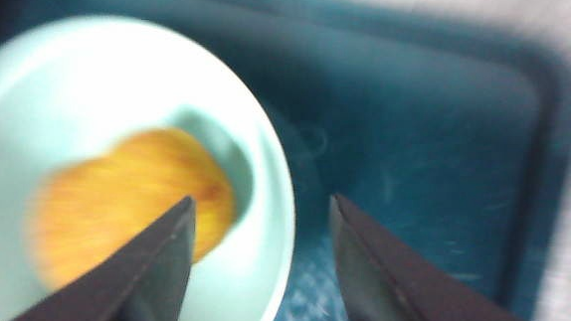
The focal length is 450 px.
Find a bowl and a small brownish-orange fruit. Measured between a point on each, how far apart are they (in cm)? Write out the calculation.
Bowl: at (79, 83), depth ≈ 16.5 cm
Small brownish-orange fruit: at (96, 203), depth ≈ 15.1 cm
Gap across the image ≈ 4.2 cm
Depth gap = 16.5 - 15.1 = 1.4 cm
Straight-line distance = √(gap across the image² + depth gap²) = √(4.2² + 1.4²) = 4.4 cm
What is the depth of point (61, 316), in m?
0.070
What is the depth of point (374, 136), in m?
0.180
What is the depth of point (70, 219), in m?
0.152
